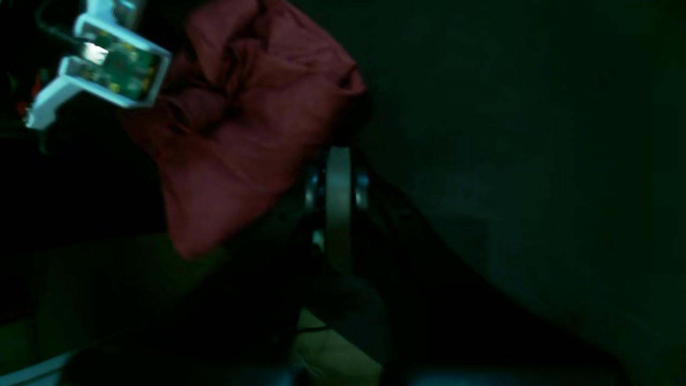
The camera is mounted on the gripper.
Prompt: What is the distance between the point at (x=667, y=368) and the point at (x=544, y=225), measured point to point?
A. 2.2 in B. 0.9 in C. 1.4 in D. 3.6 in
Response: D

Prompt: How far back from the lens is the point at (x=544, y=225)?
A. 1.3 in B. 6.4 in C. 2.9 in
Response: B

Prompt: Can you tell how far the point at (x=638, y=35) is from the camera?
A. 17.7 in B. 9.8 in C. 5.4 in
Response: C

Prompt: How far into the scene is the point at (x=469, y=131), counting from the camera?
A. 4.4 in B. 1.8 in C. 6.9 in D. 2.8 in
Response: C

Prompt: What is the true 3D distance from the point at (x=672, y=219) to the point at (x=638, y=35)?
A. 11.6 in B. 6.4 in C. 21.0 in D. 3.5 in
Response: D

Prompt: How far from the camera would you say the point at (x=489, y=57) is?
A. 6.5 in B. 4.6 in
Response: A

